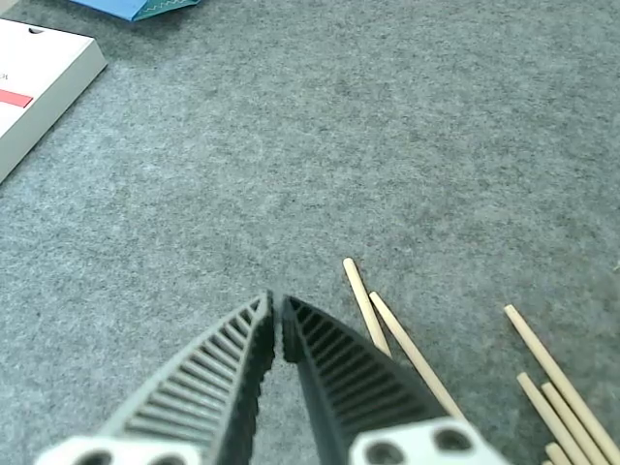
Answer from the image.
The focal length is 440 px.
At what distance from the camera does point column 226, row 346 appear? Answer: 4.1 inches.
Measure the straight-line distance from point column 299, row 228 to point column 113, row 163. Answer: 5.2 inches.
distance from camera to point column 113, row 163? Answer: 11.1 inches.
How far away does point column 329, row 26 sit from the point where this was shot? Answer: 13.4 inches.
